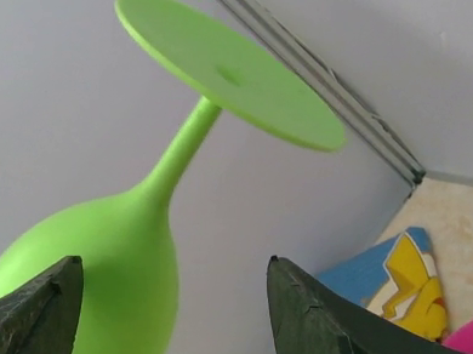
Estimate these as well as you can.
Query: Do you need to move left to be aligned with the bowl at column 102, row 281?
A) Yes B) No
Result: A) Yes
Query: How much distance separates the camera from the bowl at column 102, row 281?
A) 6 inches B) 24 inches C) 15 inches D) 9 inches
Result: A) 6 inches
